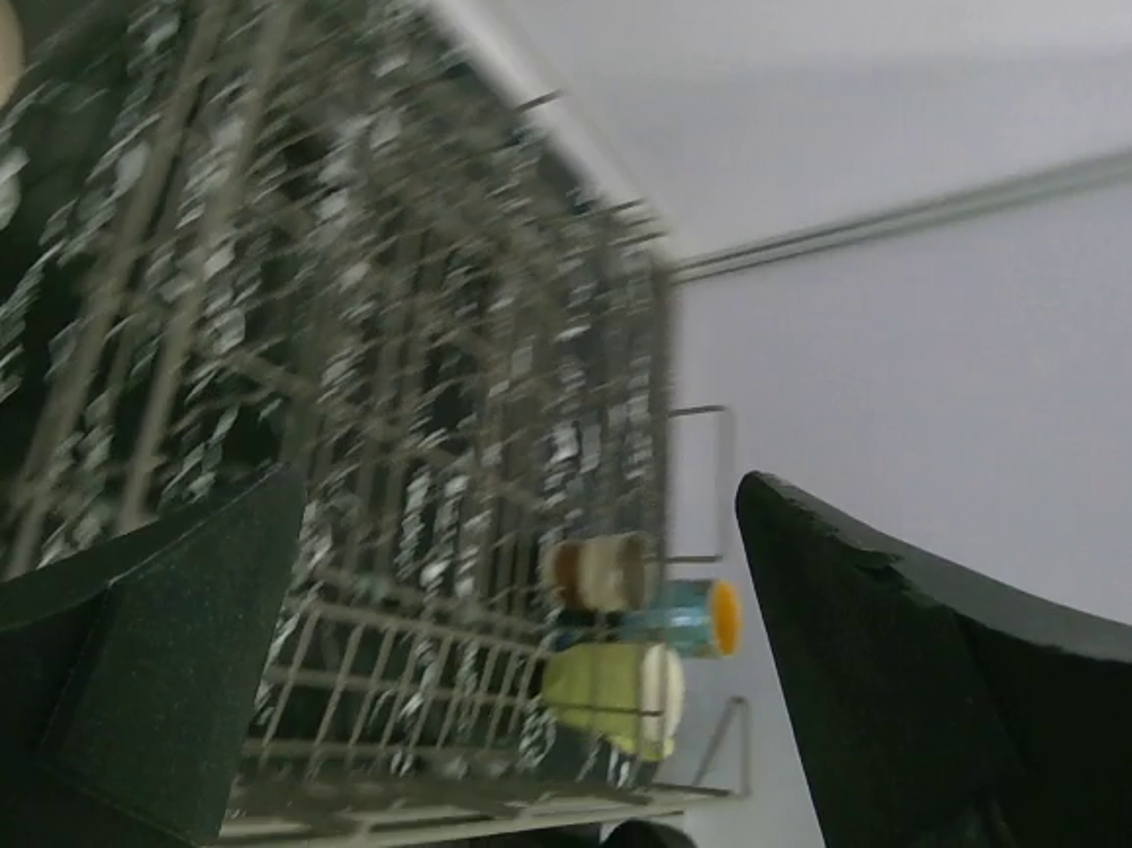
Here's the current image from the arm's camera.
Measured across, the yellow-green mug at (612, 690) comes to eight centimetres.
Measured along its longest side, the yellow-green mug at (612, 690) is about thirteen centimetres.
